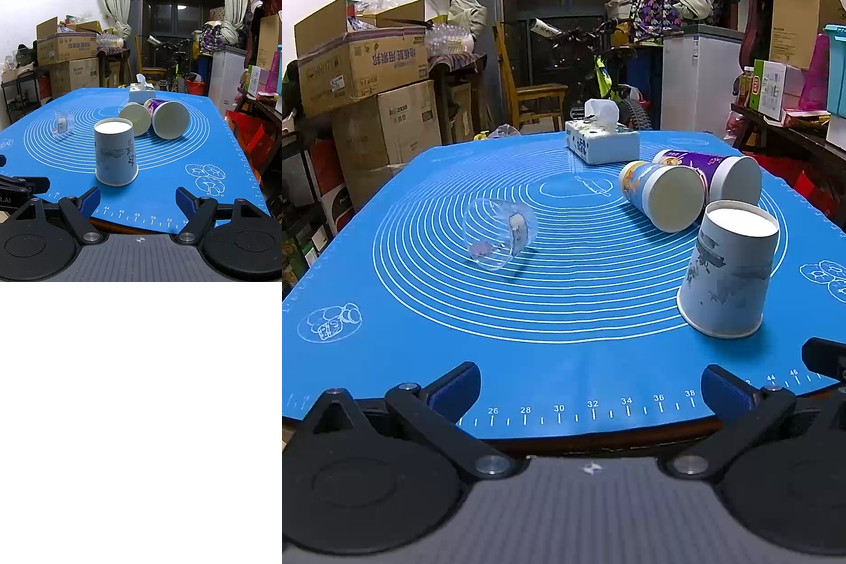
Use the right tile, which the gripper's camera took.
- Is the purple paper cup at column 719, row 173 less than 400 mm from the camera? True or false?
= true
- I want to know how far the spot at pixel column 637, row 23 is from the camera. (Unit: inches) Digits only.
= 66.3
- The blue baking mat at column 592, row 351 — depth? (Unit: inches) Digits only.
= 8.6
